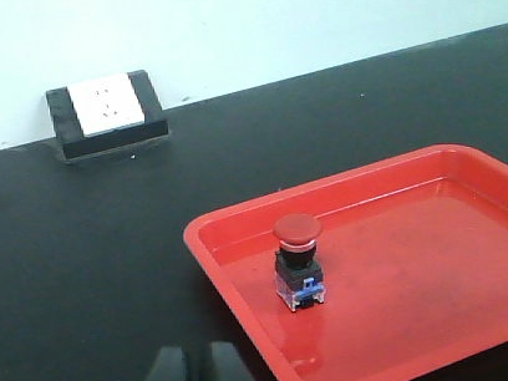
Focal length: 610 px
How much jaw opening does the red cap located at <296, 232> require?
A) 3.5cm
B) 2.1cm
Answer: A
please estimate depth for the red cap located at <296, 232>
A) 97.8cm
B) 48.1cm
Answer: B
